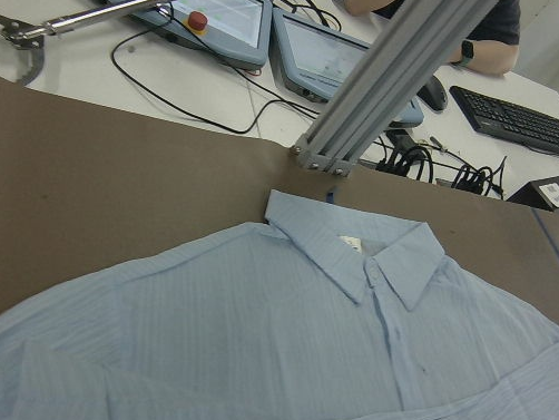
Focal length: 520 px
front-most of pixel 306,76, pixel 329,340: pixel 329,340
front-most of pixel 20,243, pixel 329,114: pixel 20,243
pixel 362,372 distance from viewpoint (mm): 434
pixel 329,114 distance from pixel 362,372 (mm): 251
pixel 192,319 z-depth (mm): 387
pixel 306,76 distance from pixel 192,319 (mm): 571
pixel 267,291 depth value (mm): 438
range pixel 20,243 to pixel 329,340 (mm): 250
